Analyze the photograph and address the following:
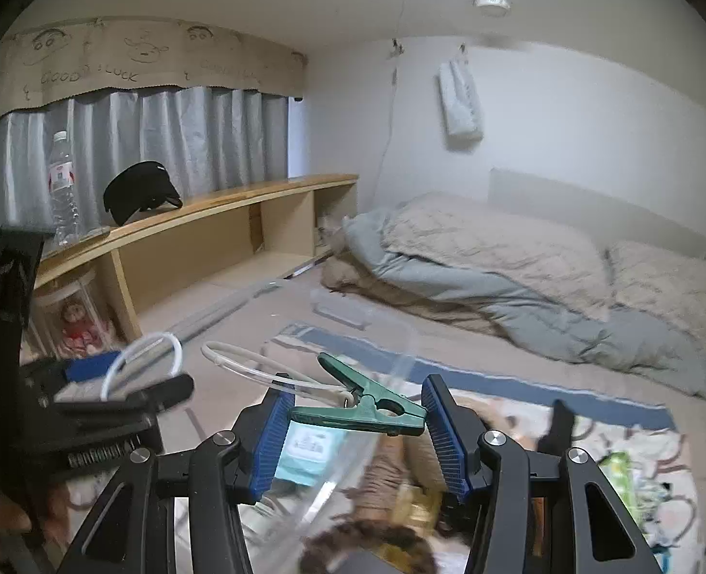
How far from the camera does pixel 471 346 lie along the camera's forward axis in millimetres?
678

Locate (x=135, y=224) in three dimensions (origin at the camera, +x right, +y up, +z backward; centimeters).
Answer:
(-43.1, 13.0, -46.9)

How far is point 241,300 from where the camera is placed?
815 millimetres

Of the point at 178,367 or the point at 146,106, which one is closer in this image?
the point at 178,367

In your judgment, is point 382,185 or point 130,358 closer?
point 130,358

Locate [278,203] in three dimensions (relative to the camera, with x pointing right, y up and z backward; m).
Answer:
(-0.281, 0.313, -1.068)

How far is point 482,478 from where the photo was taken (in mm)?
61

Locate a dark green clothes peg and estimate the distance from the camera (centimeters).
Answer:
(362,402), 10.4 centimeters

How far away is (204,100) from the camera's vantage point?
0.782 metres

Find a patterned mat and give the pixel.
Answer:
(646, 455)

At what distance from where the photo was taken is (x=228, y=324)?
726 millimetres

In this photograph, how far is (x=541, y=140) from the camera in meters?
0.852

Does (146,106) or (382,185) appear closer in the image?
(146,106)

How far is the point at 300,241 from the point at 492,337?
2.409 ft

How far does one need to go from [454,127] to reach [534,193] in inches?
15.38

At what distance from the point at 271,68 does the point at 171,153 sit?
0.590 metres

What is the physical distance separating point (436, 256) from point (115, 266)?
0.764 meters

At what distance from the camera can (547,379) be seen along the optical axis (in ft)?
1.787

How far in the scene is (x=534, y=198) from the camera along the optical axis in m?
0.947
